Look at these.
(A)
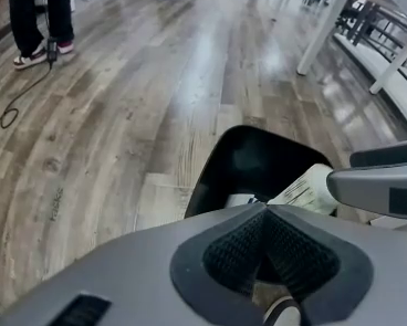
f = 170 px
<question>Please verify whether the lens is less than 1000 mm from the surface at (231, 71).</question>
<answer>yes</answer>
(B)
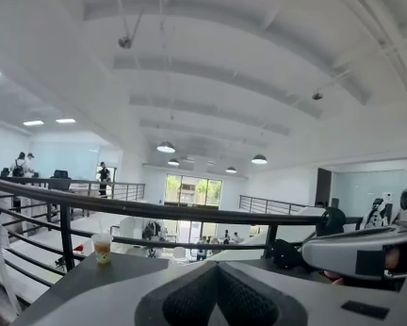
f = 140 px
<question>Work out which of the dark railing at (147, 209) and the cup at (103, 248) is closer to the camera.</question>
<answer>cup</answer>
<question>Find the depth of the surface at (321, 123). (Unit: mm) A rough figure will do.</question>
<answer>3656</answer>
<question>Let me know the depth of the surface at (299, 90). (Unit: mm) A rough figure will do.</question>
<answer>3061</answer>
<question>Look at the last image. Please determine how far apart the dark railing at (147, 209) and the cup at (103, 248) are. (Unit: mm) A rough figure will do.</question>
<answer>304</answer>
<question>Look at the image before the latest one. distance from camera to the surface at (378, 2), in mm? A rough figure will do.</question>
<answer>454</answer>
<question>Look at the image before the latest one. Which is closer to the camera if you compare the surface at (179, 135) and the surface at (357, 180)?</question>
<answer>surface at (357, 180)</answer>
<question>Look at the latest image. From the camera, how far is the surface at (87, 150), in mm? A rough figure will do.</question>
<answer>4792</answer>
